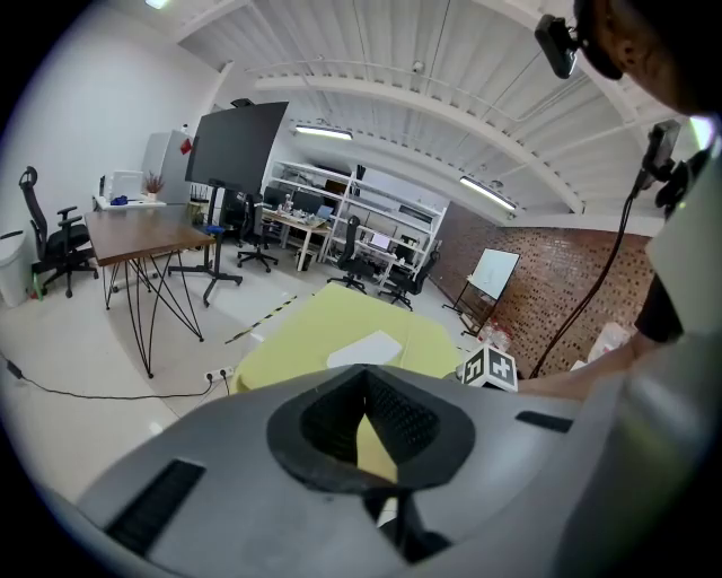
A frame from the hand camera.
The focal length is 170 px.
measured distance the surface at (369, 163) to the surface at (517, 278) (m): 3.94
farther object (the surface at (295, 177) | the surface at (517, 278)): surface at (295, 177)
which farther the surface at (385, 283) vs the surface at (256, 316): surface at (385, 283)
the surface at (235, 148) depth (from camera) (m): 0.92
range to the surface at (519, 312) (m): 2.32
